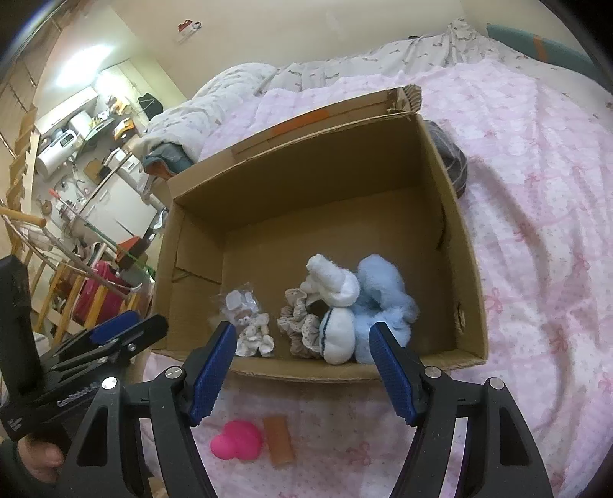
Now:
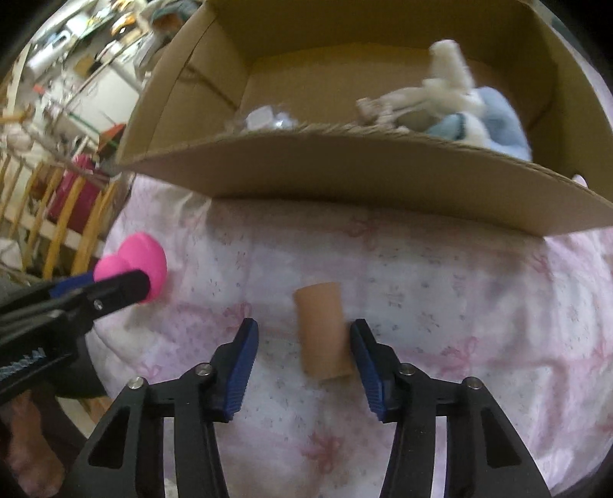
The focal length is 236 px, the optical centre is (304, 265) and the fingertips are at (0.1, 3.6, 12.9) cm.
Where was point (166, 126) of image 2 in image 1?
[174, 326]
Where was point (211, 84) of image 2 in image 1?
[197, 275]
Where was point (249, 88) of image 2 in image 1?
[225, 265]
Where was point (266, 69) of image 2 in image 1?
[235, 247]
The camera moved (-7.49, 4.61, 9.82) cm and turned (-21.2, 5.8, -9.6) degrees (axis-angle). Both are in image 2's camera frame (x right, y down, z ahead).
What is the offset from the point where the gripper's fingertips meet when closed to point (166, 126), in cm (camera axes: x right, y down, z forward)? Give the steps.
Same point in image 1: (174, 326)
Lens distortion: too large to triangulate
Depth by eye ≈ 12.2 cm
Right of the camera ≈ -9.6 cm
Down from the camera ≈ -9.7 cm
From the fingertips = (right, down, depth) − fingertips = (-9.6, -9.7, 12.2) − (0.1, 3.6, 12.9) = (-9.7, -13.3, -0.7) cm
Between the fingers? no
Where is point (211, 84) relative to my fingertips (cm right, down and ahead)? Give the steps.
Same point in image 1: (197, 275)
Lens distortion: too large to triangulate
Depth by eye ≈ 14.7 cm
Right of the camera ≈ -8.0 cm
Down from the camera ≈ -15.7 cm
From the fingertips = (right, down, depth) − fingertips = (-8.0, -15.7, 14.7) − (0.1, 3.6, 12.9) = (-8.1, -19.3, 1.8) cm
Between the fingers? no
